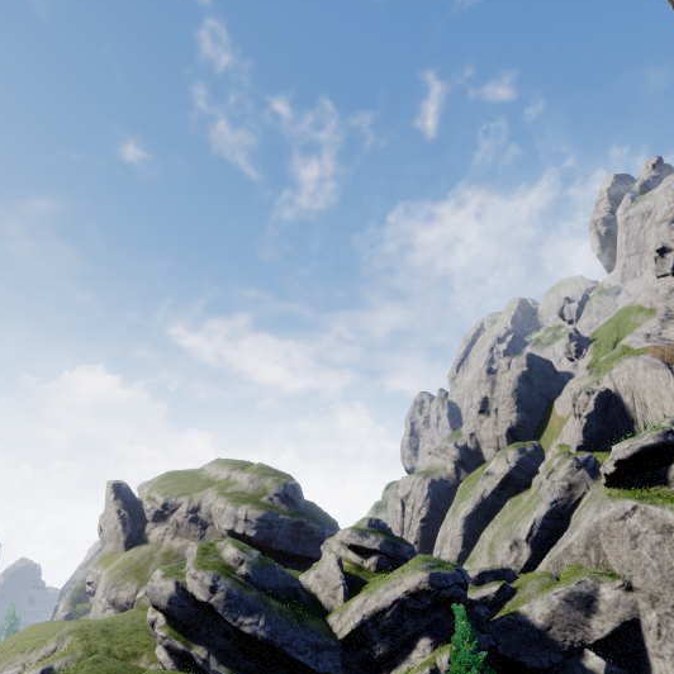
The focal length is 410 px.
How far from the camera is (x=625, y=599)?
33.1 m

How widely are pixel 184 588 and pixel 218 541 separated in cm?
560

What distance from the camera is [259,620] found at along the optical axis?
3222 cm

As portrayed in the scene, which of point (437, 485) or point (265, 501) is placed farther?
point (437, 485)

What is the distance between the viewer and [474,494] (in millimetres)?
68170

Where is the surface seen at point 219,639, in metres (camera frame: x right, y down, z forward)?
(-9.99, 25.40, 33.71)

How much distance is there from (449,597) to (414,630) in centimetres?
365

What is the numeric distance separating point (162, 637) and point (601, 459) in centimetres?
5420

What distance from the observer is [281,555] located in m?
58.2

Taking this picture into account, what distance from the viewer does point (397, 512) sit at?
249 feet

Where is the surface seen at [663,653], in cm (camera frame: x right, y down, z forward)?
(2373, 2311, 3086)

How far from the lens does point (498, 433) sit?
77468 millimetres

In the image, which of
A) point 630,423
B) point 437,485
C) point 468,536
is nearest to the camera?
point 630,423

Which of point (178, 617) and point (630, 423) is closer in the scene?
point (178, 617)

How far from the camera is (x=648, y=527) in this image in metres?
32.4

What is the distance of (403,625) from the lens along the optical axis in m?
32.3

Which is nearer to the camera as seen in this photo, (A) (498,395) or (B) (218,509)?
(B) (218,509)

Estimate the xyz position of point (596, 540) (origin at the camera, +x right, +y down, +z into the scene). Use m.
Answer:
(22.60, 17.84, 36.76)

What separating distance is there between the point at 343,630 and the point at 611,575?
2234cm

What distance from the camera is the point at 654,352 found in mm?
61811

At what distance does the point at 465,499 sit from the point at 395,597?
39843mm

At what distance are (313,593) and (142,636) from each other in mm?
17330

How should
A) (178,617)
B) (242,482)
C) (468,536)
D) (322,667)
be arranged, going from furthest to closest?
(242,482) > (468,536) > (178,617) > (322,667)
